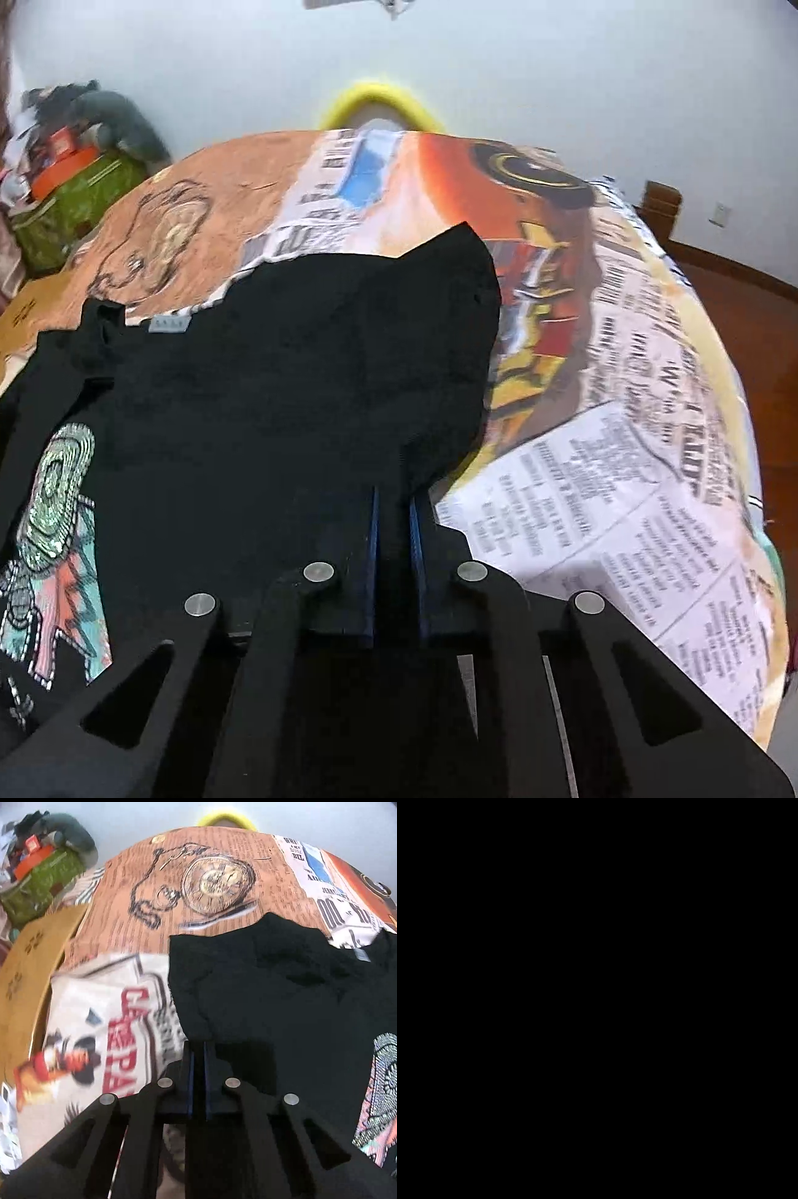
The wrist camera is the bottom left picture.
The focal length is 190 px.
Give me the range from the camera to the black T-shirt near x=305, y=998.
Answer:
Roughly 12.7 centimetres.
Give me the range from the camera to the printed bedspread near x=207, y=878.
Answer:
Roughly 27.3 centimetres.
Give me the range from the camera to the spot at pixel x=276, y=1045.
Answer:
Roughly 11.2 centimetres.
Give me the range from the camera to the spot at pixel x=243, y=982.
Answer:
Roughly 13.6 centimetres.
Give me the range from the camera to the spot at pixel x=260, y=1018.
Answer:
Roughly 12.2 centimetres.
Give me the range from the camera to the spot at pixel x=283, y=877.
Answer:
Roughly 24.9 centimetres.
